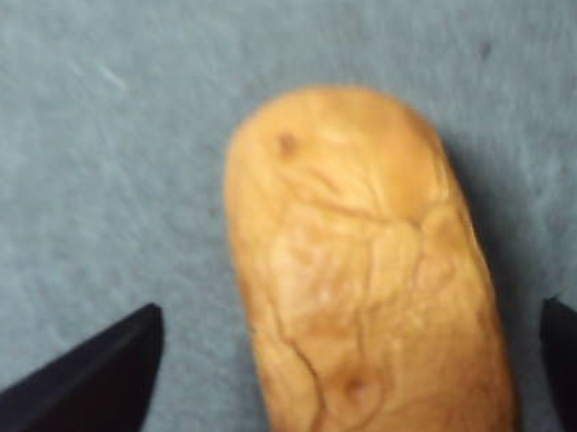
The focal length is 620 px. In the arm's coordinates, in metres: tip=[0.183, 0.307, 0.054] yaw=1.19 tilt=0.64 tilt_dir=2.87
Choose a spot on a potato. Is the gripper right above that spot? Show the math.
Potato: at (367, 300)
Going straight down, the gripper lands at: (355, 322)
Error right in the picture ≈ 0.003 m
Error up in the picture ≈ 0.003 m
Picture right, in the arm's axes = (cos(yaw), sin(yaw)) = (cos(1.19), sin(1.19)) = (0.372, 0.928)
Picture up, in the arm's axes = (-sin(yaw), cos(yaw)) = (-0.928, 0.372)
Move = error right * picture right + error up * picture up = 0.003 * (0.372, 0.928) + 0.003 * (-0.928, 0.372) = (-0.002, 0.004) m
Goal = tip + move = (0.183, 0.307) + (-0.002, 0.004) = (0.181, 0.311) m
Distance to move = sqrt((-0.002)^2 + 0.004^2) = 0.004 m
Lined up (within 0.02 m)? 0.004 < 0.02, so yes
